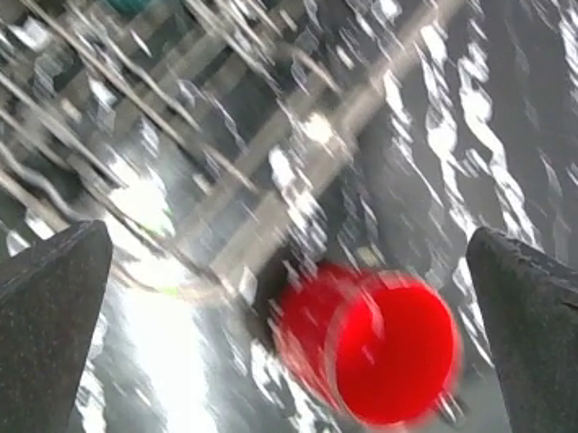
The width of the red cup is 112 mm.
